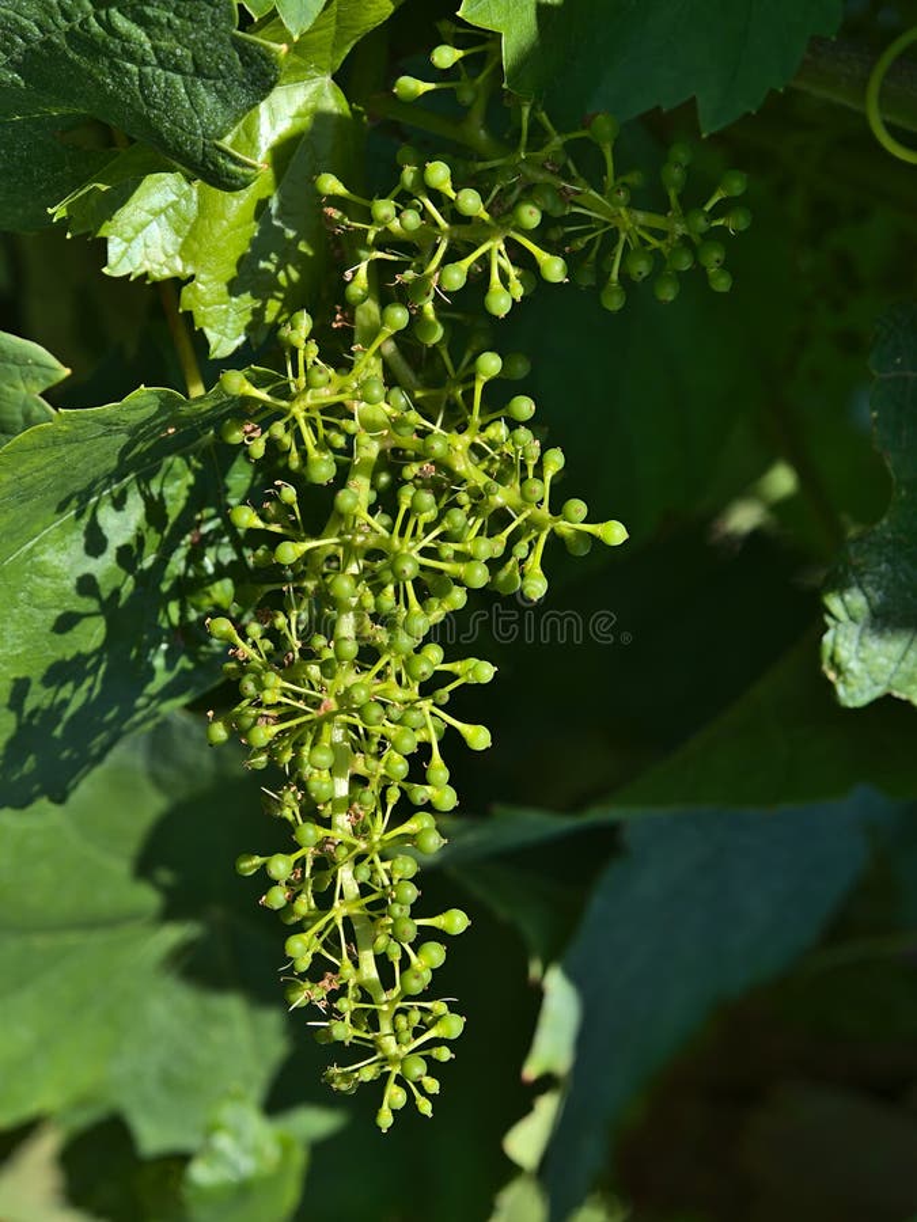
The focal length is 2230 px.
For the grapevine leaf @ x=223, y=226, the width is 3.7 centimeters.
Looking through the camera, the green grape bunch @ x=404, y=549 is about 29.2 centimeters away.
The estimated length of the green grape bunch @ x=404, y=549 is 13.9 centimeters.
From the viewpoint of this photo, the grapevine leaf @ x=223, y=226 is 31.3 centimeters away.
